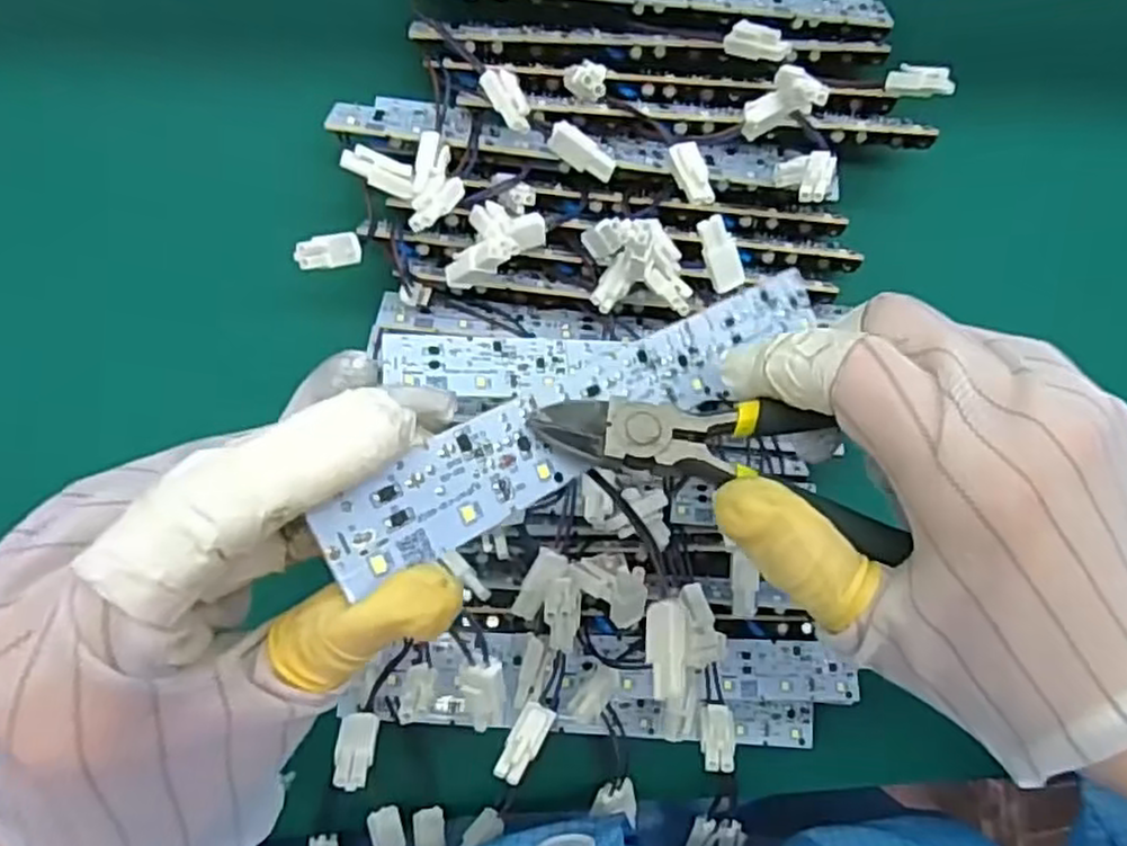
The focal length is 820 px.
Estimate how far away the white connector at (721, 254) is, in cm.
27.5
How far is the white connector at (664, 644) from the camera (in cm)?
22.2
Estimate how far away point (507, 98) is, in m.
0.29
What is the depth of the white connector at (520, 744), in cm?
25.8
